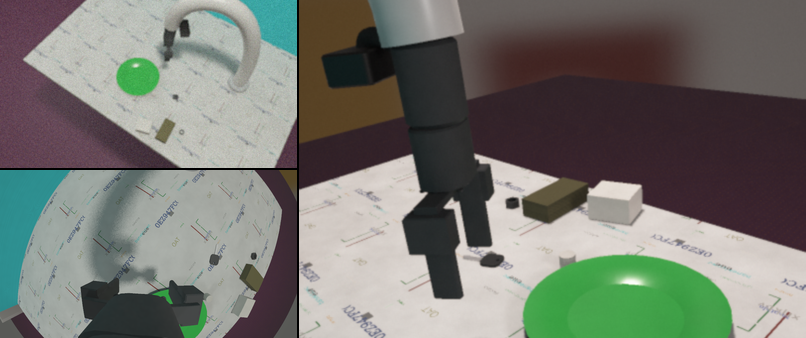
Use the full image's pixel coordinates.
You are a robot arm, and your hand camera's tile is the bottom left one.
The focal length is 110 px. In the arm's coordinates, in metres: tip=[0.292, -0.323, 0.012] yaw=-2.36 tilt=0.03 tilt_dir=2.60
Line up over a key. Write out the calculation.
Key: pixel (214, 257)
Going straight down, the gripper lands at: (145, 274)
Gap right in the image: about 0.162 m
Gap up in the image: about 0.040 m
Image right, in the arm's axes = (cos(yaw), sin(yaw)) = (cos(-2.36), sin(-2.36)) = (-0.710, -0.704)
Image up, in the arm's axes = (-sin(yaw), cos(yaw)) = (0.704, -0.710)
Move = gap right * image right + gap up * image up = 0.162 * (-0.710, -0.704) + 0.040 * (0.704, -0.710) = (-0.087, -0.142) m
New position = tip + move = (0.292, -0.323) + (-0.087, -0.142) = (0.205, -0.465) m
Distance to move = sqrt((-0.087)^2 + (-0.142)^2) = 0.167 m
Already lined up (within 0.02 m)? 0.167 >= 0.02, so no
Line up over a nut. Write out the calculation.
Nut: pixel (253, 256)
Going straight down, the gripper lands at: (145, 274)
Gap right in the image: about 0.308 m
Gap up in the image: about 0.048 m
Image right, in the arm's axes = (cos(yaw), sin(yaw)) = (cos(-2.36), sin(-2.36)) = (-0.710, -0.704)
Image up, in the arm's axes = (-sin(yaw), cos(yaw)) = (0.704, -0.710)
Move = gap right * image right + gap up * image up = 0.308 * (-0.710, -0.704) + 0.048 * (0.704, -0.710) = (-0.185, -0.251) m
New position = tip + move = (0.292, -0.323) + (-0.185, -0.251) = (0.107, -0.574) m
Distance to move = sqrt((-0.185)^2 + (-0.251)^2) = 0.312 m
Already lined up (within 0.02 m)? 0.312 >= 0.02, so no
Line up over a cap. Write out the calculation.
Cap: pixel (208, 297)
Going straight down, the gripper lands at: (145, 274)
Gap right in the image: about 0.146 m
Gap up in the image: about -0.052 m
Image right, in the arm's axes = (cos(yaw), sin(yaw)) = (cos(-2.36), sin(-2.36)) = (-0.710, -0.704)
Image up, in the arm's axes = (-sin(yaw), cos(yaw)) = (0.704, -0.710)
Move = gap right * image right + gap up * image up = 0.146 * (-0.710, -0.704) + (-0.052) * (0.704, -0.710) = (-0.140, -0.066) m
New position = tip + move = (0.292, -0.323) + (-0.140, -0.066) = (0.152, -0.389) m
Distance to move = sqrt((-0.140)^2 + (-0.066)^2) = 0.155 m
Already lined up (within 0.02 m)? 0.155 >= 0.02, so no
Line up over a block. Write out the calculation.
Block: pixel (243, 306)
Going straight down, the gripper lands at: (145, 274)
Gap right in the image: about 0.268 m
Gap up in the image: about -0.090 m
Image right, in the arm's axes = (cos(yaw), sin(yaw)) = (cos(-2.36), sin(-2.36)) = (-0.710, -0.704)
Image up, in the arm's axes = (-sin(yaw), cos(yaw)) = (0.704, -0.710)
Move = gap right * image right + gap up * image up = 0.268 * (-0.710, -0.704) + (-0.090) * (0.704, -0.710) = (-0.254, -0.125) m
New position = tip + move = (0.292, -0.323) + (-0.254, -0.125) = (0.038, -0.448) m
Distance to move = sqrt((-0.254)^2 + (-0.125)^2) = 0.283 m
Already lined up (within 0.02 m)? 0.283 >= 0.02, so no
